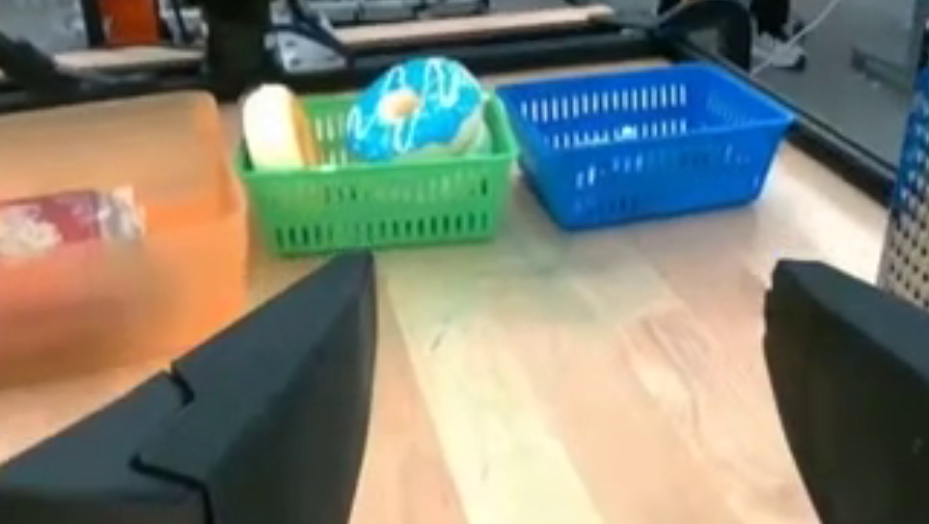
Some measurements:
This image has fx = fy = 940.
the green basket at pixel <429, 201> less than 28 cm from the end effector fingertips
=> No
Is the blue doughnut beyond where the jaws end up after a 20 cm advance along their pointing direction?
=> Yes
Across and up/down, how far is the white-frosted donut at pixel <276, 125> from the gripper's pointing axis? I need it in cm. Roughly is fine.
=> Left by 12 cm and down by 12 cm
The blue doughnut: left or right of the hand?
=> Left
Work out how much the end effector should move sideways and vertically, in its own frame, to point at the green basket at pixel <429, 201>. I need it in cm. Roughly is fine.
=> Left by 4 cm and down by 16 cm
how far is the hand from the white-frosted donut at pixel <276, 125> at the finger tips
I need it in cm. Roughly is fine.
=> 42 cm
